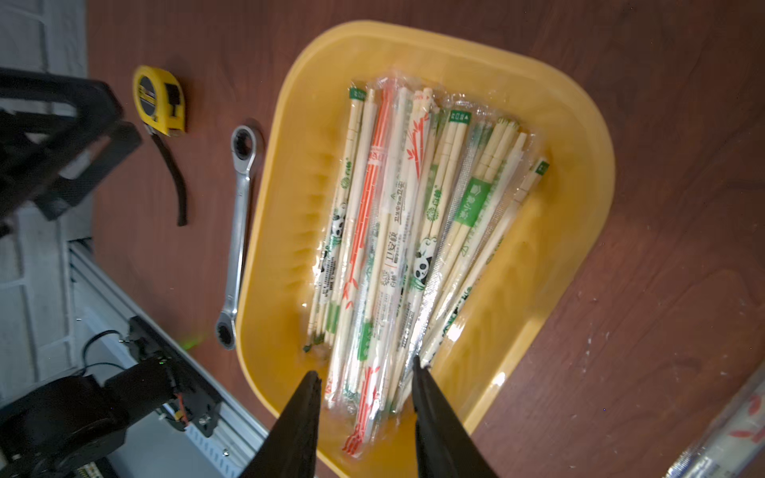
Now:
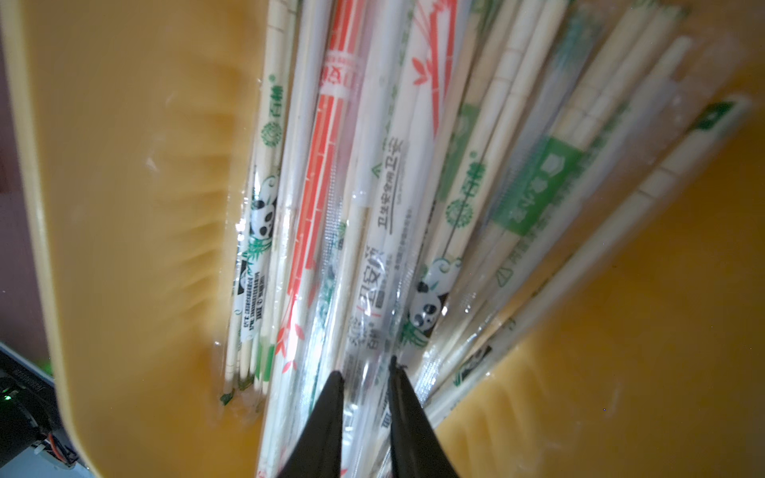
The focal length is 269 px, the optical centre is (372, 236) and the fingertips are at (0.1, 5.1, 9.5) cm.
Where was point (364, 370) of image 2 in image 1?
[389, 300]
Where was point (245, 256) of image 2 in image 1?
[327, 248]
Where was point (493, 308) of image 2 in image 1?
[460, 269]
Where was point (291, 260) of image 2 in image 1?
[352, 245]
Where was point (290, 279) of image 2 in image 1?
[351, 255]
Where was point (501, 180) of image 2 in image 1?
[453, 198]
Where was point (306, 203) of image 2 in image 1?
[360, 214]
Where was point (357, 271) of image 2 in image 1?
[385, 246]
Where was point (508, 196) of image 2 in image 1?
[459, 206]
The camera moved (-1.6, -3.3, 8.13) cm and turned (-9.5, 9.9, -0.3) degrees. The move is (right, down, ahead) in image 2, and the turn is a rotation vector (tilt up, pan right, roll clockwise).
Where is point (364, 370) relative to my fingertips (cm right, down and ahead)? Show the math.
Match in image 1: (389, 300)
Lens distortion: small
Without the rotation = (389, 300) rotated by (9.5, -9.9, 0.3) degrees = (342, 254)
Parallax in y = 254 − 370 = -116 px
Pixels from centre = 254 − 236 = 18 px
Depth = (focal length × move down − pixels from centre × move ahead) / parallax = (269 × (-3.3) − 18 × 8.13) / (-116) = (-887.7 − 146.34) / (-116) = -1034.04 / (-116) = 8.9 cm
Right of the camera ≈ -0.3 cm
Down from the camera ≈ 4.1 cm
From the fingertips = (right, down, depth) − fingertips = (-0.3, 4.1, 8.9) − (0.1, 5.1, 9.5) = (-0.4, -1.0, -0.6) cm
Would closing now pinch that exact spot? maybe
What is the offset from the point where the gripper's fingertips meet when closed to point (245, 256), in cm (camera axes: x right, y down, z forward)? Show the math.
Match in image 1: (327, 248)
Lens distortion: small
Without the rotation = (327, 248) rotated by (9.5, -9.9, 0.3) degrees = (277, 202)
Parallax in y = 202 − 256 = -54 px
Pixels from centre = 202 − 236 = -34 px
Depth = (focal length × move down − pixels from centre × move ahead) / parallax = (269 × (-3.3) − (-34) × 8.13) / (-54) = (-887.7 − (-276.42)) / (-54) = -611.28 / (-54) = 11.3 cm
Right of the camera = (x − centre x) × depth / focal length = (245 − 372) × 11.3 / 269 = -5.3 cm
Down from the camera = (y − centre y) × depth / focal length = (256 − 236) × 11.3 / 269 = 0.8 cm
From the fingertips = (right, down, depth) − fingertips = (-5.3, 0.8, 11.3) − (0.1, 5.1, 9.5) = (-5.4, -4.3, 1.8) cm
Would closing now pinch that exact spot? no
